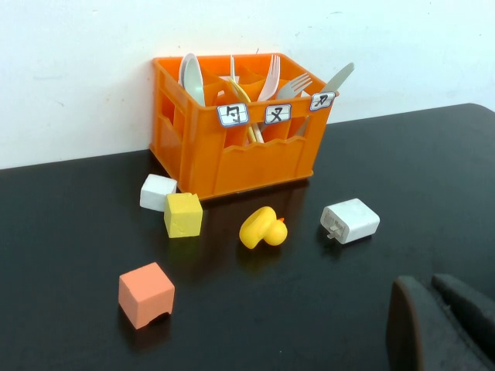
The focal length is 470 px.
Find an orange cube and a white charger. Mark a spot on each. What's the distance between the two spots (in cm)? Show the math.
Orange cube: at (147, 291), depth ≈ 41.1 cm
White charger: at (349, 220), depth ≈ 55.6 cm
Gap in the image plane ≈ 21.7 cm
Depth gap = 55.6 − 41.1 = 14.5 cm
Total distance = √(gap in the image plane² + depth gap²) = √(21.7² + 14.5²) = 26.1 cm
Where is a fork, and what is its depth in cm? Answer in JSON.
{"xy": [298, 84], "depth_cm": 58.2}
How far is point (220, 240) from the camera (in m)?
0.534
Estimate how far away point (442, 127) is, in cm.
89.3
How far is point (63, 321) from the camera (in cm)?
41.5
